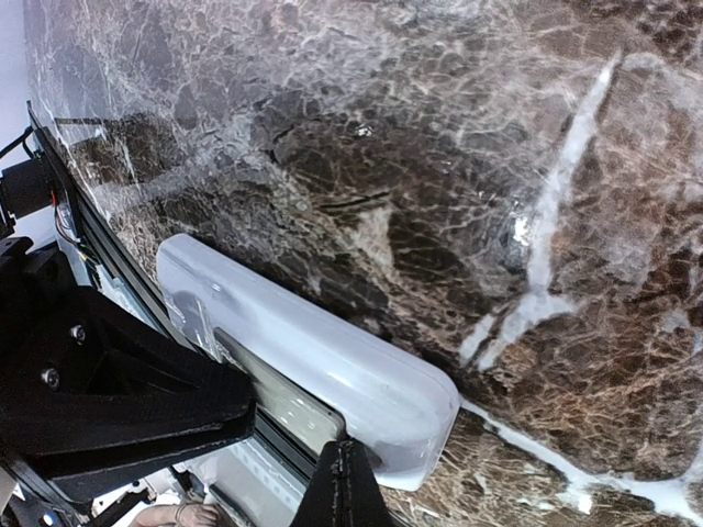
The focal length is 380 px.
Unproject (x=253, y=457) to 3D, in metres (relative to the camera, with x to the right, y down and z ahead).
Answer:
(-0.060, 0.132, 0.230)

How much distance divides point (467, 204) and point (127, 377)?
136 millimetres

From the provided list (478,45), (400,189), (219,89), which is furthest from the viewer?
(219,89)

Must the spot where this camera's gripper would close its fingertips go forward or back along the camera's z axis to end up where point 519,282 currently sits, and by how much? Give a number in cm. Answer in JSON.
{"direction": "back", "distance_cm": 2.5}

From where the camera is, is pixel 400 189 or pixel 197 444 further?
pixel 197 444

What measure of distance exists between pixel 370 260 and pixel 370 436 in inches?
1.79

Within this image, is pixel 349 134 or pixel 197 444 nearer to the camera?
pixel 349 134

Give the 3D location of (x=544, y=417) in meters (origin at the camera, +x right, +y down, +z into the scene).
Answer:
(0.049, 0.037, 0.076)

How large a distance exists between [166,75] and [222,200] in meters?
0.06

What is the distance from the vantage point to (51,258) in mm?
108

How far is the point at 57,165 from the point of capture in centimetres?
31.2

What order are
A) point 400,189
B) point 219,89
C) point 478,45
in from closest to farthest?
1. point 478,45
2. point 400,189
3. point 219,89

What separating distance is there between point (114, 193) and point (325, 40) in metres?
0.20

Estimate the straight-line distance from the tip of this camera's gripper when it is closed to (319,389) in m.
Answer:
0.02

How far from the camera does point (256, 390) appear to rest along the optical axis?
0.12 metres

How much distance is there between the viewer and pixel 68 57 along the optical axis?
0.19 meters

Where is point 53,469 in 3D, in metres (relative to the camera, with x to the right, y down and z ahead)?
(-0.096, 0.068, 0.087)

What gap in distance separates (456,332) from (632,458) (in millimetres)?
56

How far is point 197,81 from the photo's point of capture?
108 millimetres

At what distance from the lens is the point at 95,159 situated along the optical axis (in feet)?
0.72

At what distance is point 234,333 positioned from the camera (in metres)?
0.12

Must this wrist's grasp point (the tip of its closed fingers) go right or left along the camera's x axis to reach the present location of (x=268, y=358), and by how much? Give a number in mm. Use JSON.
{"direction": "left", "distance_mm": 22}

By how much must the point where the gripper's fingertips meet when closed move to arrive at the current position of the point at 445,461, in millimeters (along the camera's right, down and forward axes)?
(33, 12, 13)

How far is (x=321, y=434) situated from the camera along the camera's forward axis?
3.87 inches

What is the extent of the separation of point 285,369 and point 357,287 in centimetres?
3.1

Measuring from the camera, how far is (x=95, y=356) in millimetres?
114

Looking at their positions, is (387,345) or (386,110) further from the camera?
(387,345)
